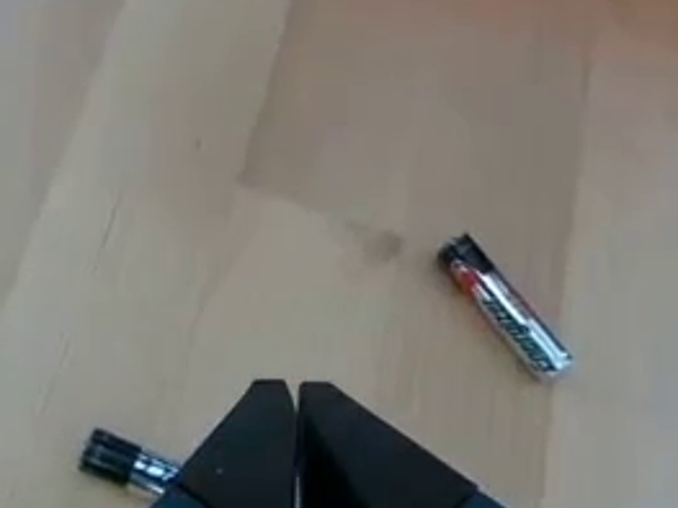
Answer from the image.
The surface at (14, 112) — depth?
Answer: 213 millimeters.
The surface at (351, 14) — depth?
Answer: 257 millimeters.
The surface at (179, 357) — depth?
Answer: 201 millimeters.
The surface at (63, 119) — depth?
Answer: 216 millimeters.
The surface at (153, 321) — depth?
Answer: 203 millimeters.
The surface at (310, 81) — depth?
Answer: 244 millimeters.
